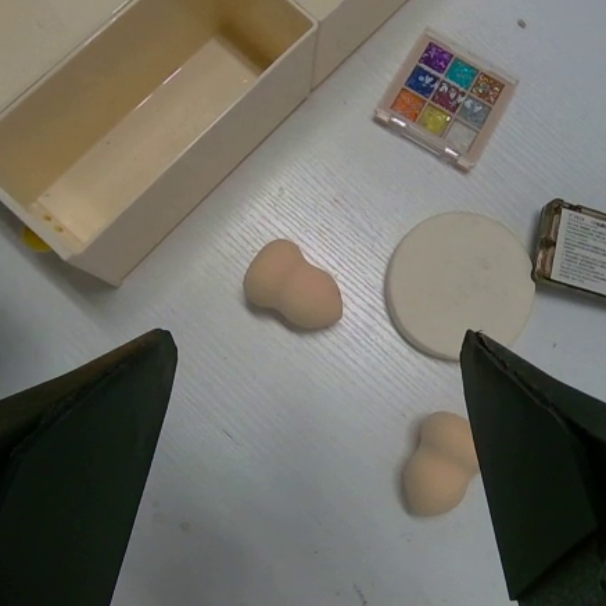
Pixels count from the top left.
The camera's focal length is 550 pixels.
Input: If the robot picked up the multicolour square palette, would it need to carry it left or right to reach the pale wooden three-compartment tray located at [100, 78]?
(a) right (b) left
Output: (b)
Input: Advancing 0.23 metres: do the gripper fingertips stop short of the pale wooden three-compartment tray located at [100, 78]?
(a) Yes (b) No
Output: (b)
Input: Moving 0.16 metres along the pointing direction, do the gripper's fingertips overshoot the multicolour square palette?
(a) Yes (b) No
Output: (b)
